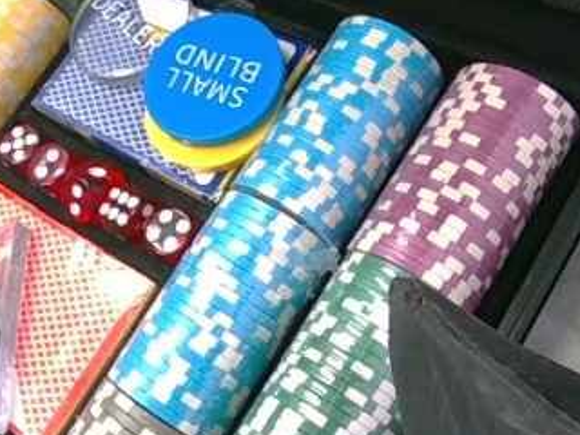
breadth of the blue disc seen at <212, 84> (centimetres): 5.0
